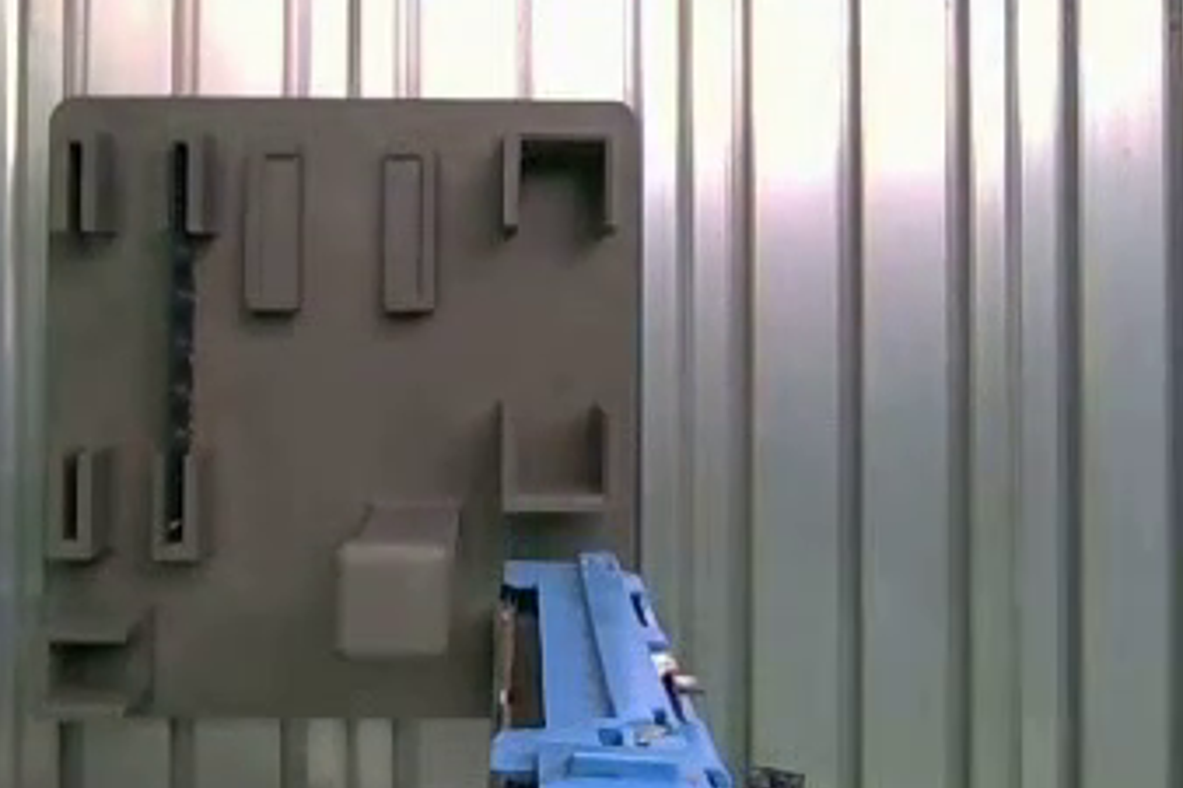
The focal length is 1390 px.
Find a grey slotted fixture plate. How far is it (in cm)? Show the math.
Position in the image: (348, 415)
Edges: (333, 715), (343, 99)
Apparent size = √((343 − 333)² + (715 − 99)²) = 616 px
Real size ≈ 21.6 cm
Depth = focal length × real size ÷ apparent size = 1390 × 21.6 ÷ 616 = 48.7 cm
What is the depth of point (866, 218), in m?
0.498
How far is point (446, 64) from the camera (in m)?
0.495
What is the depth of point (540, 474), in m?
0.483
